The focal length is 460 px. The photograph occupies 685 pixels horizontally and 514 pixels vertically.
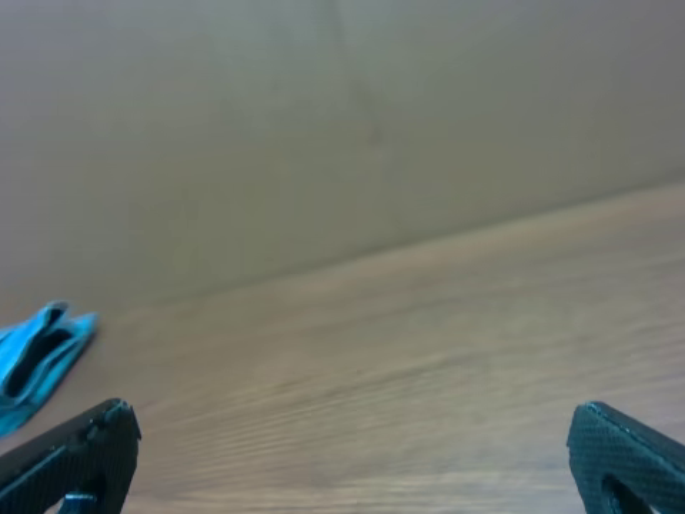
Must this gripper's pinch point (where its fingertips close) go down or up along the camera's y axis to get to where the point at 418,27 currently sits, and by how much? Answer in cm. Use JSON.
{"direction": "up", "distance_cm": 29.8}

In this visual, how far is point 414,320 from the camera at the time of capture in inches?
18.80

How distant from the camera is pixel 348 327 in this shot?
0.51 meters

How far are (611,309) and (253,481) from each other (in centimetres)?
32.7

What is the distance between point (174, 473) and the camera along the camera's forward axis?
1.309 ft

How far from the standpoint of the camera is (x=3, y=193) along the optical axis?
2.382 ft

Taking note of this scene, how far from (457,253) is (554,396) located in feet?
0.88

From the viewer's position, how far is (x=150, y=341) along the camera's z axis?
0.66 meters

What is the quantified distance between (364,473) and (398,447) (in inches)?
1.22

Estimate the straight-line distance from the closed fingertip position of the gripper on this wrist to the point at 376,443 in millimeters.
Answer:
278

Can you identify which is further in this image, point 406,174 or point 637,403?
point 406,174

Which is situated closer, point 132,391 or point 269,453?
point 269,453

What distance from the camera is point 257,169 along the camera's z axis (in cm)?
64.0

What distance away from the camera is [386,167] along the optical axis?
24.05 inches

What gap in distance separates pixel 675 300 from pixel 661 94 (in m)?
0.28

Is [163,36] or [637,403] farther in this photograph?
[163,36]

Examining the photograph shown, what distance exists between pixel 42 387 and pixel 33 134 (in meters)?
0.35

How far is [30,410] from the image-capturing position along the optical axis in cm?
58.1

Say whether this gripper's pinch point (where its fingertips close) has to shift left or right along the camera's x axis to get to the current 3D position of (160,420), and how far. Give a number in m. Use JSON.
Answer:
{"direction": "left", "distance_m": 0.188}

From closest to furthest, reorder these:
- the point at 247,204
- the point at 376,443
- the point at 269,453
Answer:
1. the point at 376,443
2. the point at 269,453
3. the point at 247,204

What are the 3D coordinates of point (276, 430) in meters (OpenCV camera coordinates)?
(-0.057, 0.150, 0.402)

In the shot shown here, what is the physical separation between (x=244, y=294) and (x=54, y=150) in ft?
1.13

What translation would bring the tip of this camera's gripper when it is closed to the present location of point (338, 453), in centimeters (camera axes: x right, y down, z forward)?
(-0.4, 11.6, 26.0)

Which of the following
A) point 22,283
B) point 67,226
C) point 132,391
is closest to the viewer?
point 132,391

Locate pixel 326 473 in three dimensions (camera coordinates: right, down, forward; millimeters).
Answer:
(-12, 160, 341)

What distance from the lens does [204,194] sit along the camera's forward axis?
0.67 meters

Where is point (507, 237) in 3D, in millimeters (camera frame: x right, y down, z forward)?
(204, -24, 566)
